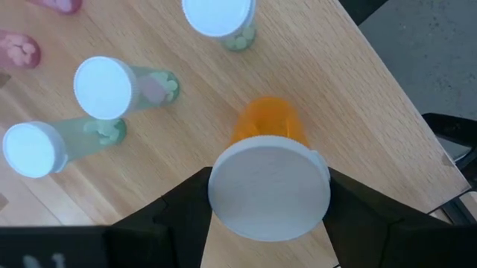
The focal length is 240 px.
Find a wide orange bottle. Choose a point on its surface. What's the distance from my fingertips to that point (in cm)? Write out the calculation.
Where the fingertips would meet: at (265, 175), depth: about 10.9 cm
Wide orange bottle: at (267, 160), depth: about 8.4 cm
Ahead = object depth - fingertip depth = 8.4 - 10.9 = -2.5 cm
Right of the fingertips: about -0.2 cm
Down from the fingertips: about -1.0 cm
Distance = sqrt(ahead^2 + right^2 + down^2) = sqrt((-2.5)^2 + (-0.2)^2 + (-1.0)^2) = 2.7 cm
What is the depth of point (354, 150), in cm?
15.7
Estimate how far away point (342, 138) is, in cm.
15.6
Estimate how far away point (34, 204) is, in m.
0.370
